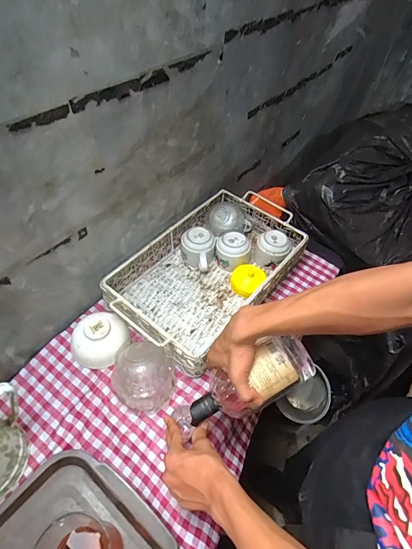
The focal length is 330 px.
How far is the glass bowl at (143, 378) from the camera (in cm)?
58.0
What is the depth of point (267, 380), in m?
0.468
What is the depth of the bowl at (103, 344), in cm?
62.4
